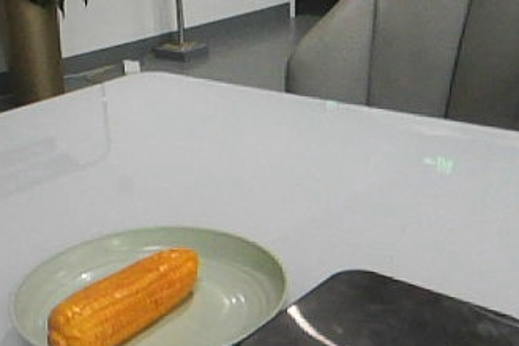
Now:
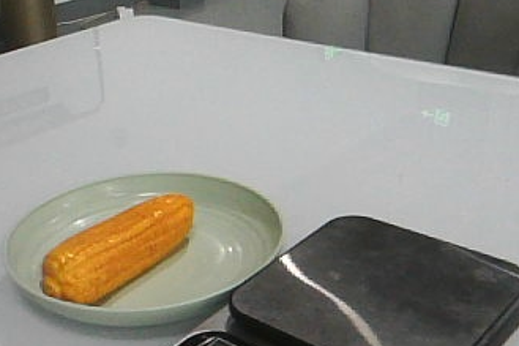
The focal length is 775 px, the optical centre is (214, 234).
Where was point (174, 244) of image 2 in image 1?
[179, 297]
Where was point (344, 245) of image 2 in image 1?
[348, 299]
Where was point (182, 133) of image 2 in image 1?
[187, 186]
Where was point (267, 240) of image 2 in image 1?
[271, 293]
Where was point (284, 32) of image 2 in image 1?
[287, 86]
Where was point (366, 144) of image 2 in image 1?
[369, 197]
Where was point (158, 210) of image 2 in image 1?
[163, 265]
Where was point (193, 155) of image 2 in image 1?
[197, 208]
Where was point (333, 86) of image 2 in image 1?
[335, 139]
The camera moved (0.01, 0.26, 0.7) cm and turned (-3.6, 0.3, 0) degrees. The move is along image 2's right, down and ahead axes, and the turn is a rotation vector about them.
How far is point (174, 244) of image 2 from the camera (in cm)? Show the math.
Same point in image 1: (179, 297)
Lens distortion: small
Corrected for the turn = (179, 297) rotated by (3.6, -0.3, 0) degrees = (175, 248)
Parallax in y = 248 - 244 = 4 px, too small to triangulate
Depth ~ 55.3 cm
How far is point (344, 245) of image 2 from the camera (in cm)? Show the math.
Same point in image 1: (348, 299)
Lens distortion: small
Corrected for the turn = (348, 299) rotated by (3.6, -0.3, 0) degrees = (343, 250)
Parallax in y = 250 - 245 = 5 px, too small to triangulate
Depth ~ 50.1 cm
